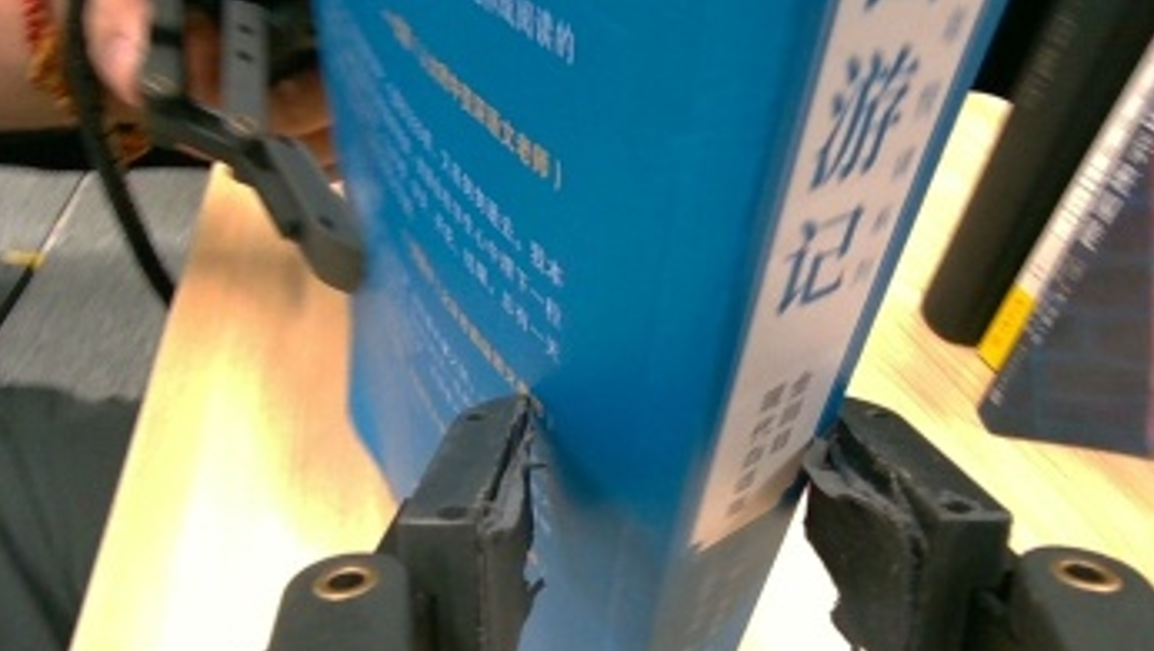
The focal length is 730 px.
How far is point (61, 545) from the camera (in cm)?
30.7
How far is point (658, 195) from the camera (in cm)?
6.9
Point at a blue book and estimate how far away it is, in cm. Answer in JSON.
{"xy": [642, 165], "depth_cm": 7.0}
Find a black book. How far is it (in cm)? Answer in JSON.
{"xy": [1005, 218], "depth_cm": 30.2}
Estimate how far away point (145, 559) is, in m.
0.22
